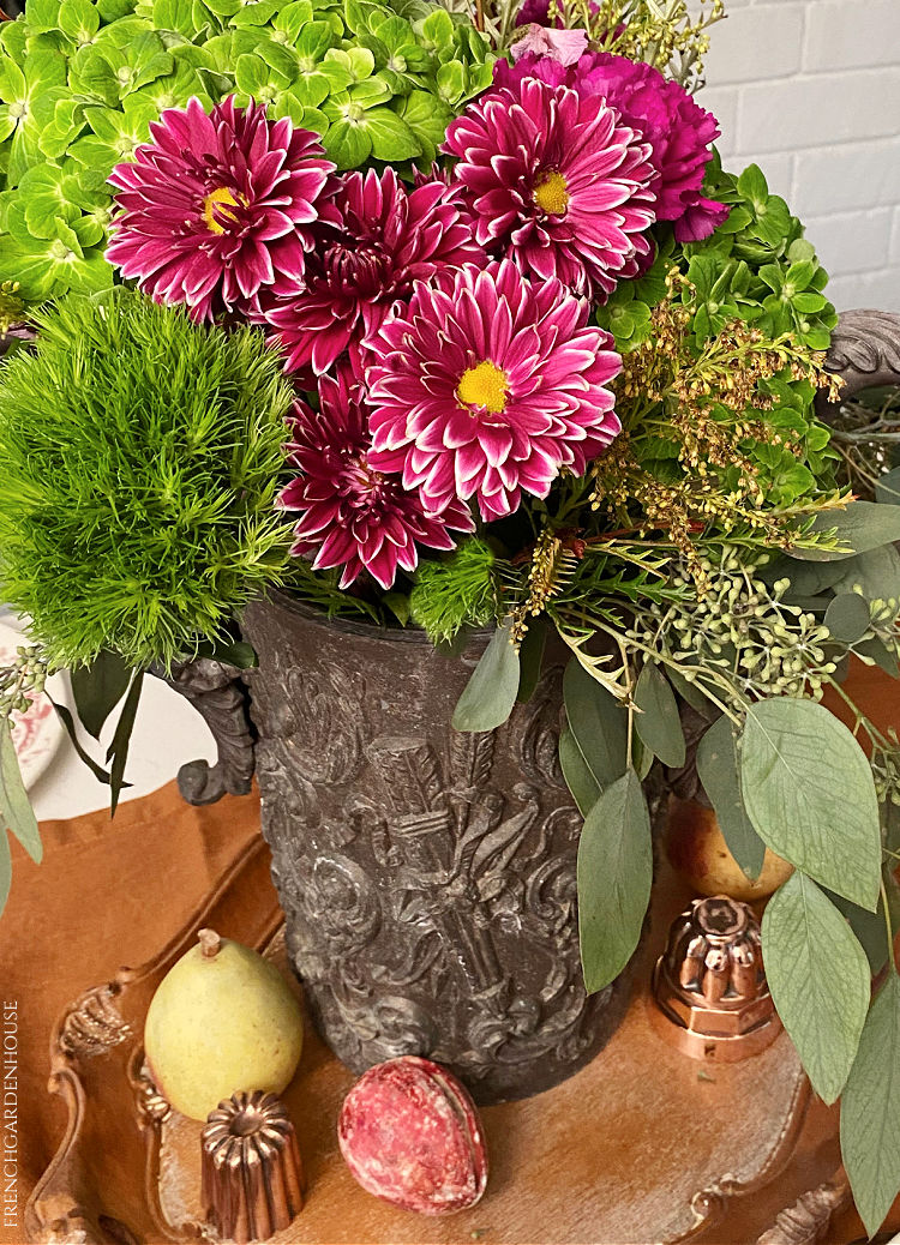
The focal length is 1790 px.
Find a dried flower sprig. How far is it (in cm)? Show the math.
Pixel: (701, 429)
Opposite edges: (696, 584), (729, 323)
Size in pixels = sqrt((729 - 696)^2 + (584 - 323)^2) = 263 px
Real size ≈ 8.4 cm
Distance = focal length * real size / size in pixels = 1790 * 8.4 / 263 = 57.2 cm
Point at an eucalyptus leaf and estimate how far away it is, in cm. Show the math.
Pixel: (817, 981)
Opposite edges: (795, 872), (837, 1095)
Size in pixels = sqrt((837 - 795)^2 + (1095 - 872)^2) = 227 px
Real size ≈ 7.3 cm
Distance = focal length * real size / size in pixels = 1790 * 7.3 / 227 = 57.6 cm
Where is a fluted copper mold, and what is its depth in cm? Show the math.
Pixel: (714, 984)
Opposite edges: (707, 898), (721, 1062)
Size in pixels = sqrt((721 - 707)^2 + (1062 - 898)^2) = 165 px
Real size ≈ 7.1 cm
Distance = focal length * real size / size in pixels = 1790 * 7.1 / 165 = 77.0 cm
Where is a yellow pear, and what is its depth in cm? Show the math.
Pixel: (222, 1027)
Opposite edges: (192, 1117), (249, 948)
Size in pixels = sqrt((249 - 192)^2 + (1117 - 948)^2) = 178 px
Real size ≈ 7.3 cm
Distance = focal length * real size / size in pixels = 1790 * 7.3 / 178 = 73.4 cm
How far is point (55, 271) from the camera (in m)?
0.588
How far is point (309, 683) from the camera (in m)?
0.649
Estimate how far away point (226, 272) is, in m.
0.543
